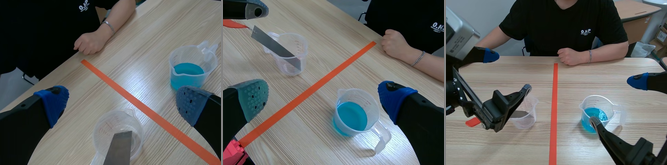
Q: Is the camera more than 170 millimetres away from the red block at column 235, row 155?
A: yes
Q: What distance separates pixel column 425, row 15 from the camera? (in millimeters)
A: 479 millimetres
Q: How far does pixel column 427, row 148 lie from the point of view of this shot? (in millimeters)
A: 68 millimetres
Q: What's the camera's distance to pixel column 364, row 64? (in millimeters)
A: 466 millimetres
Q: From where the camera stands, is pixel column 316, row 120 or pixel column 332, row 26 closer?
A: pixel column 316, row 120
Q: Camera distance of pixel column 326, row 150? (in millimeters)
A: 298 millimetres
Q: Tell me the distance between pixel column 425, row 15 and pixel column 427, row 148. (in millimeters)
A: 565 millimetres
